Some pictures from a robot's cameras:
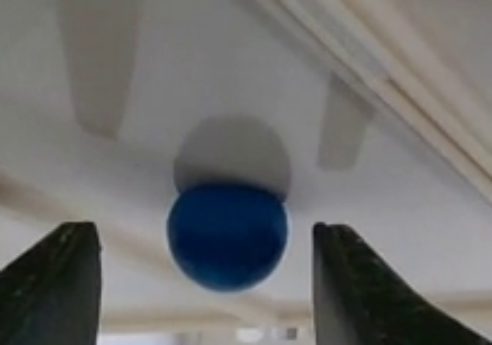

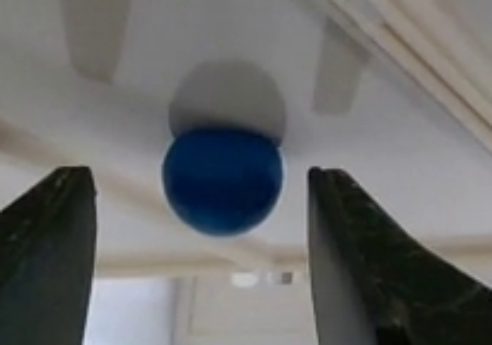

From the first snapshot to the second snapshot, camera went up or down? Down.
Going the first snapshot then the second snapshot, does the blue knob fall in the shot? No.
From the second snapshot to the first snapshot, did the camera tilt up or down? Up.
